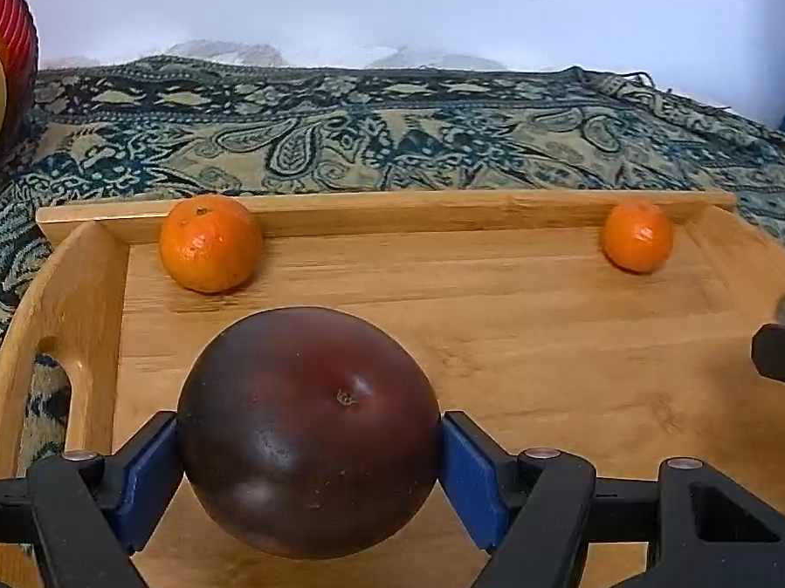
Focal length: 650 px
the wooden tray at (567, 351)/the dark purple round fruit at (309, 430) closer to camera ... the dark purple round fruit
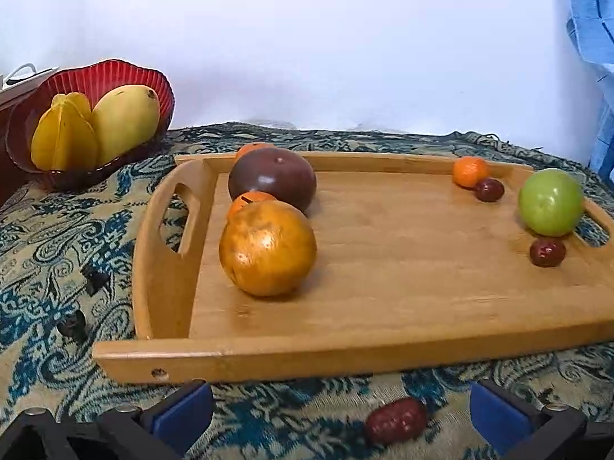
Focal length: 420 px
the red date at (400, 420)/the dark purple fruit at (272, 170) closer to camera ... the red date
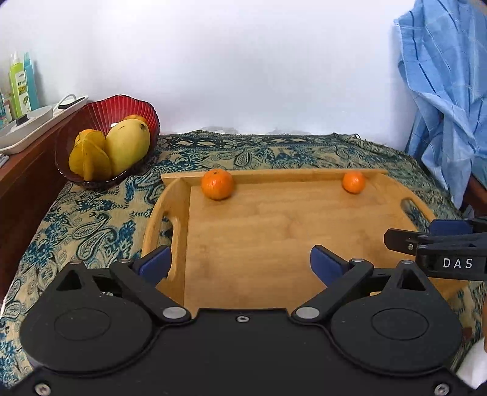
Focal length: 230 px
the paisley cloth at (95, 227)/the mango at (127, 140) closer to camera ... the paisley cloth
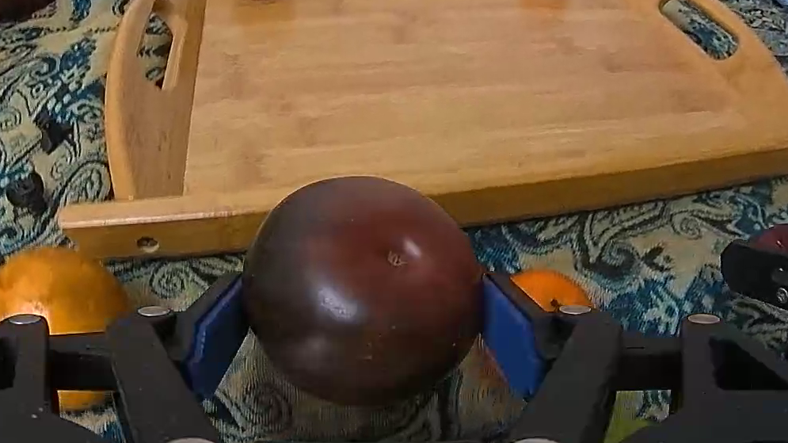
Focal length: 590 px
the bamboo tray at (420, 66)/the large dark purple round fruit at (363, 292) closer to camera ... the large dark purple round fruit
